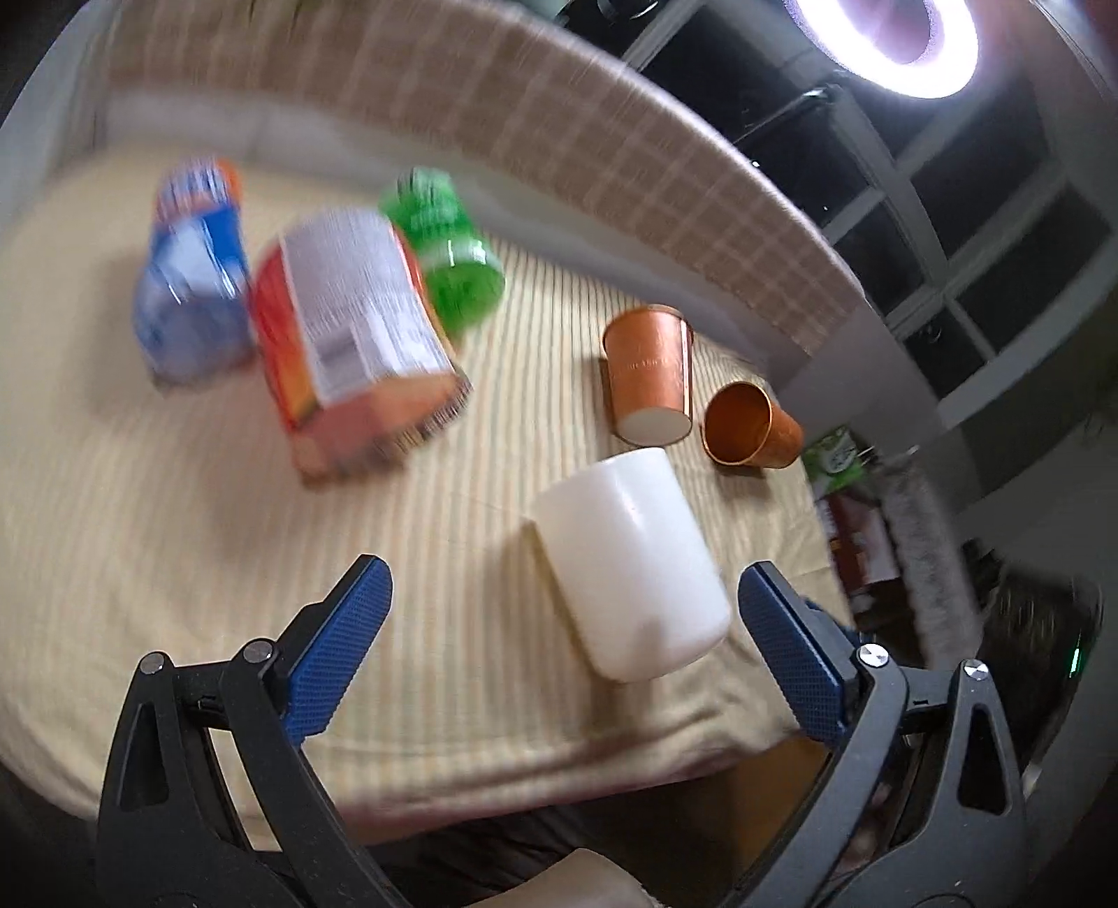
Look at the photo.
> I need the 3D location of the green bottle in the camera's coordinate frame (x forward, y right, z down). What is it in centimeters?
(22.1, -5.4, -9.2)
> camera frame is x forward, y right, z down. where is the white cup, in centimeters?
(17.1, 2.9, 4.8)
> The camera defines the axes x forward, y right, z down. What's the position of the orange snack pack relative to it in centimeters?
(12.8, -6.4, -2.3)
